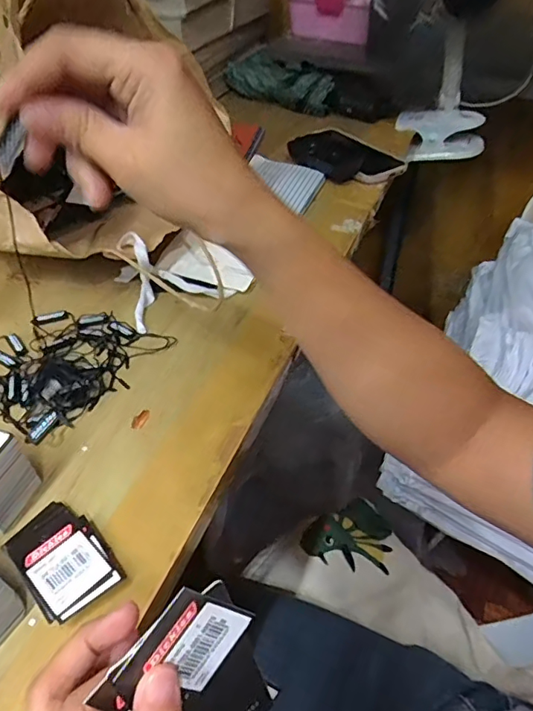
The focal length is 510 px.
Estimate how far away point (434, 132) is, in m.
0.771
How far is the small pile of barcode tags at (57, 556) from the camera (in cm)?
29.6
